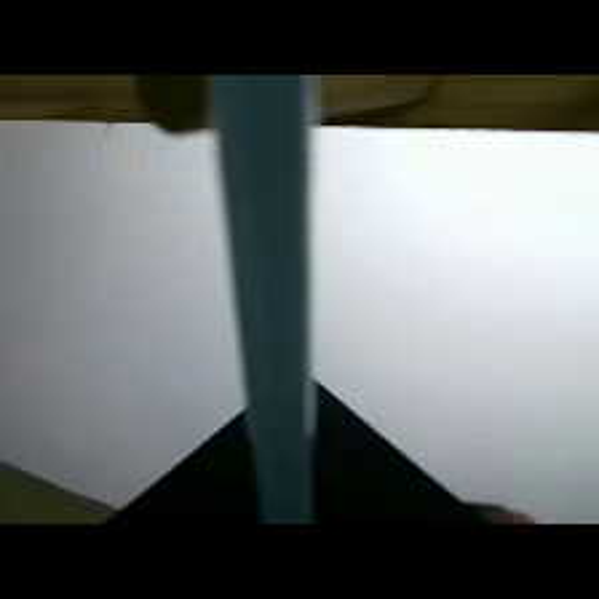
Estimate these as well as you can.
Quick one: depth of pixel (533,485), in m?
about 0.161 metres
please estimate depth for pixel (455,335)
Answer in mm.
about 158 millimetres
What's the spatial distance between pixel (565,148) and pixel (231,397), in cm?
about 11.2 centimetres
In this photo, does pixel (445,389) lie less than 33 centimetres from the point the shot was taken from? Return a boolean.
true
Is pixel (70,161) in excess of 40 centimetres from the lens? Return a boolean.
false
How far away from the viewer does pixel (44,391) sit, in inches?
about 8.9 inches
